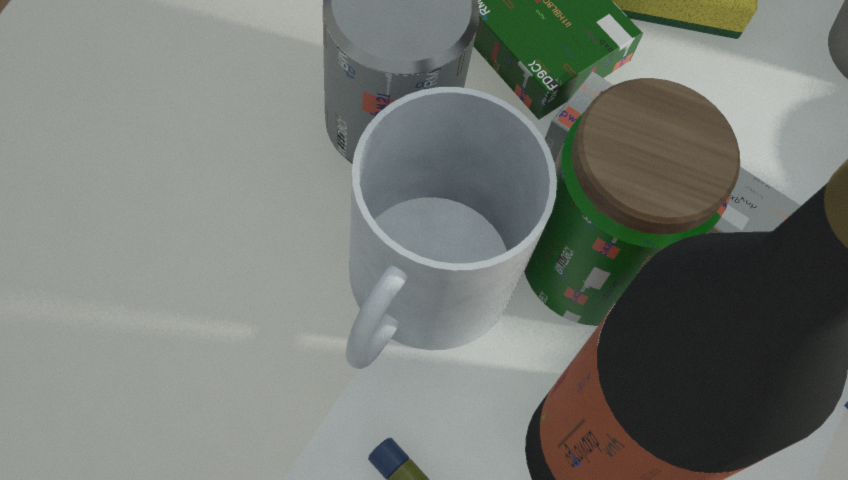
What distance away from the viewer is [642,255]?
432 mm

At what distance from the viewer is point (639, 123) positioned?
0.424 meters

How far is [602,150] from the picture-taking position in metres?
0.418

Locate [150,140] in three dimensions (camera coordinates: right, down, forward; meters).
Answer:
(-0.151, -0.055, 0.548)

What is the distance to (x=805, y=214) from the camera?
251mm

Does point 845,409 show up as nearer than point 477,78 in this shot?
Yes

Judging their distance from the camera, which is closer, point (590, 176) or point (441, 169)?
point (590, 176)

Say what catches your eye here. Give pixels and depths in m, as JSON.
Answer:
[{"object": "jar", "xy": [630, 192], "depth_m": 0.411}]

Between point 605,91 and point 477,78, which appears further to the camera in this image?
point 477,78

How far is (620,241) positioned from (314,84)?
0.742 ft

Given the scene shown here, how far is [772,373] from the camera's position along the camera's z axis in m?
0.288

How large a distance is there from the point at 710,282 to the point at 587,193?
0.432ft

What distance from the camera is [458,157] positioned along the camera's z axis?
50.0cm

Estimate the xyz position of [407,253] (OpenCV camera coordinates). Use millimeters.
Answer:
(-7, 6, 412)

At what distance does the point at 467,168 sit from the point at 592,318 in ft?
0.328

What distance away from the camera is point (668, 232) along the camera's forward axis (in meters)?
0.417

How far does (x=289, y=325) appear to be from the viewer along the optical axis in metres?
0.512

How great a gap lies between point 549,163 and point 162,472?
9.29 inches
